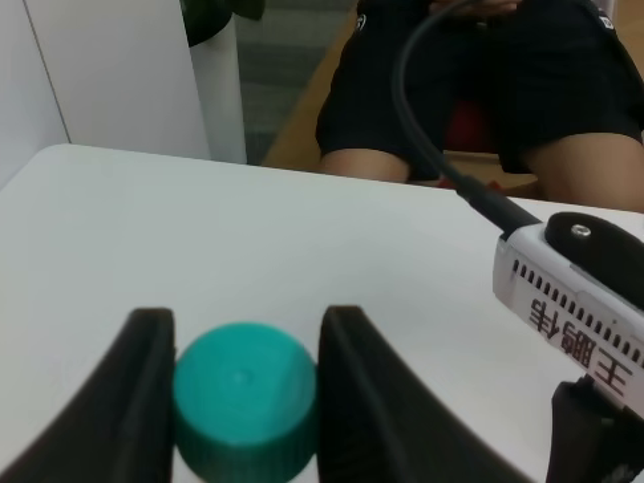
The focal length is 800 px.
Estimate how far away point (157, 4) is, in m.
1.07
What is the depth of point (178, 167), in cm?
77.1
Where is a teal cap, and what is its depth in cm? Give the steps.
Position in the image: (243, 377)
Edge pixels: (174, 403), (315, 403)
Span in the image = 315 − 174 = 141 px
Real span ≈ 1.9 cm
Depth = focal length × real span / span in the image = 800 × 1.9 / 141 = 10.8 cm
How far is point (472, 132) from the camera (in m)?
1.26
